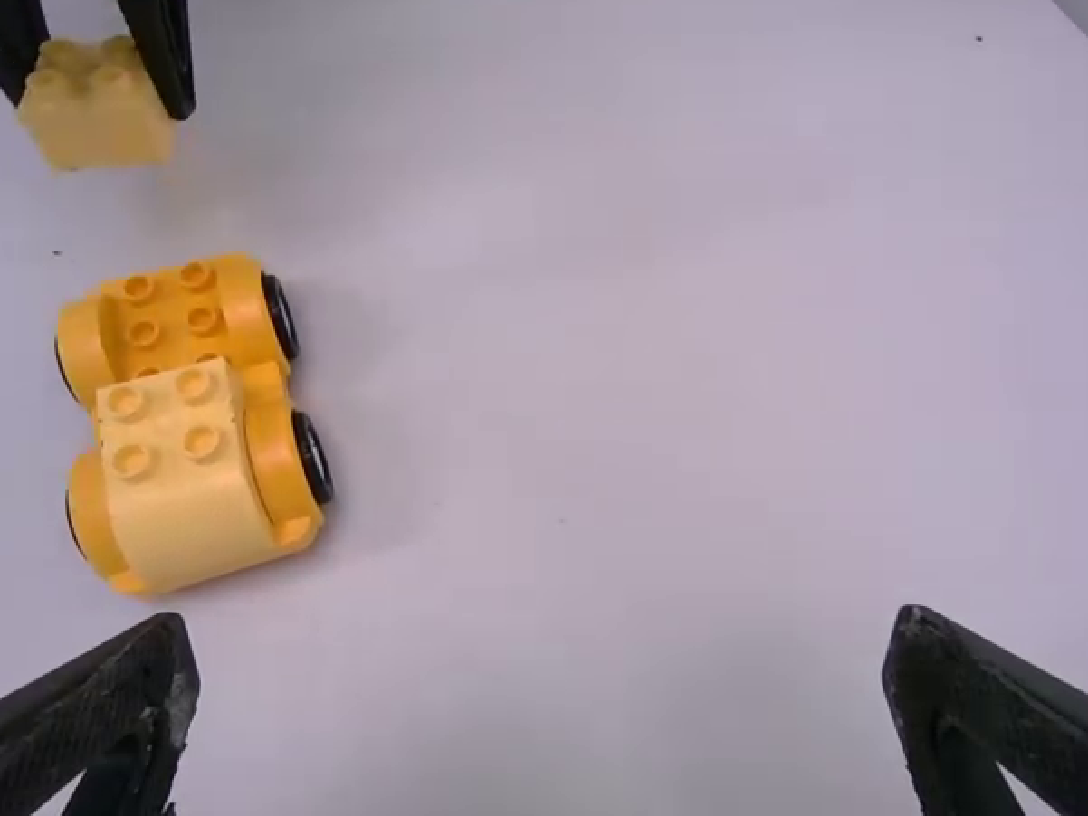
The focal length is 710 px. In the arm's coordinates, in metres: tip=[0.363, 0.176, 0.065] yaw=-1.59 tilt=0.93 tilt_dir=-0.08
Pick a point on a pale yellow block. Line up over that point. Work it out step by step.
Pale yellow block: at (183, 473)
Spot straight below the gripper: (515, 703)
Gap right in the image: about -0.081 m
Gap up in the image: about 0.047 m
Image right, in the arm's axes = (cos(yaw), sin(yaw)) = (cos(-1.59), sin(-1.59)) = (-0.019, -1.000)
Image up, in the arm's axes = (-sin(yaw), cos(yaw)) = (1.000, -0.019)
Move = gap right * image right + gap up * image up = -0.081 * (-0.019, -1.000) + 0.047 * (1.000, -0.019) = (0.049, 0.080) m
Target = tip + move = (0.363, 0.176) + (0.049, 0.080) = (0.412, 0.256) m
Length of the move = sqrt(0.049^2 + 0.080^2) = 0.094 m
Already lined up (within 0.02 m)? 0.094 >= 0.02, so no
